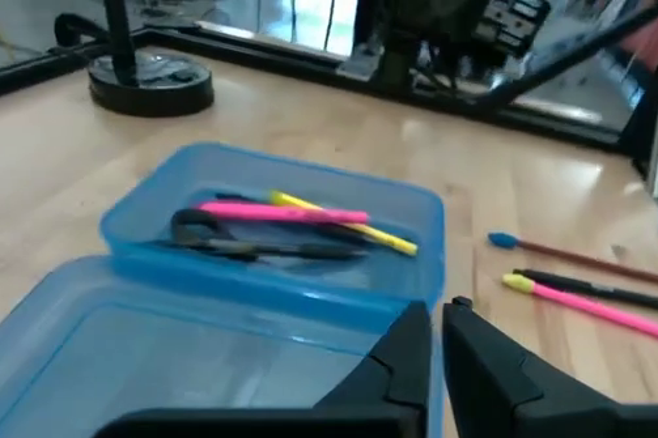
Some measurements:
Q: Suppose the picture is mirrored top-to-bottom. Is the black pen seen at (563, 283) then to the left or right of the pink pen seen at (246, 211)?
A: Right.
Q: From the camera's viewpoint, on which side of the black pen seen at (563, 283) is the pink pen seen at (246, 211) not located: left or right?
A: Right.
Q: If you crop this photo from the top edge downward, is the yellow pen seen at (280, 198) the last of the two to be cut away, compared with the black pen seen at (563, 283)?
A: No.
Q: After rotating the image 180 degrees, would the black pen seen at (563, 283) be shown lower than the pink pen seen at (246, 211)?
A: No.
